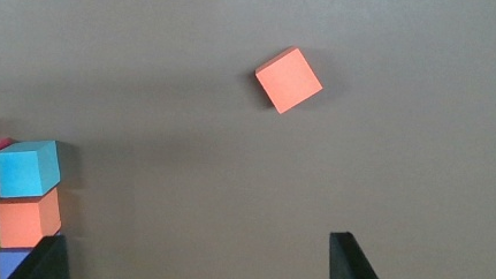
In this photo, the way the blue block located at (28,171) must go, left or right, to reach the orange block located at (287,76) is right.
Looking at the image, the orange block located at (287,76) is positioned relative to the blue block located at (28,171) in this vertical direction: up.
